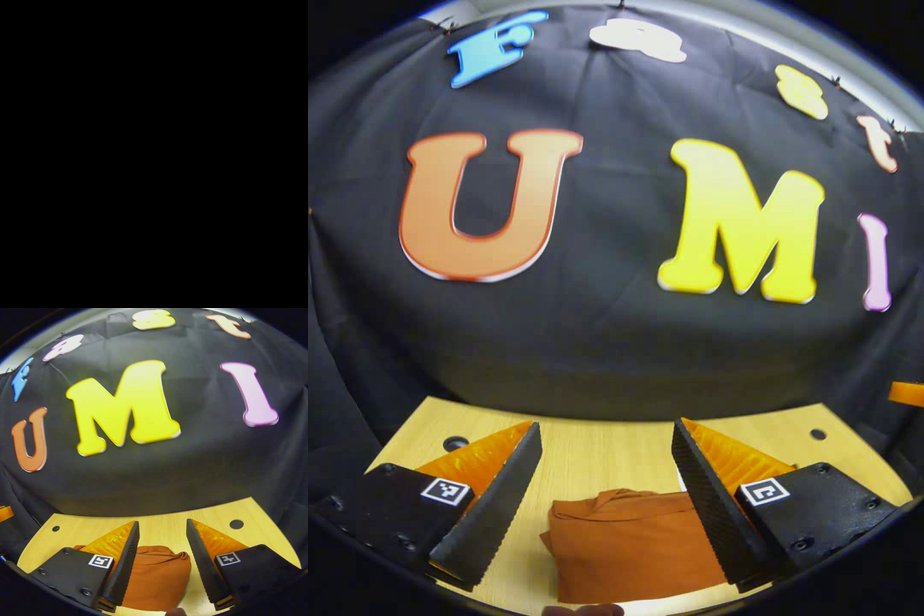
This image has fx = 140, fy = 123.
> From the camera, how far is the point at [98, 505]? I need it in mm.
522 millimetres.
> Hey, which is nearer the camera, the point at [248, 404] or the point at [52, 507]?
The point at [248, 404].
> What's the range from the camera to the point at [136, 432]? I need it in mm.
407 millimetres.
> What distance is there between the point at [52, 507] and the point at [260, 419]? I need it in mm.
1153 millimetres.
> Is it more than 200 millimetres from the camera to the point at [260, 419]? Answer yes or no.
Yes.
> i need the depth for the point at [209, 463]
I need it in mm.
428 millimetres.
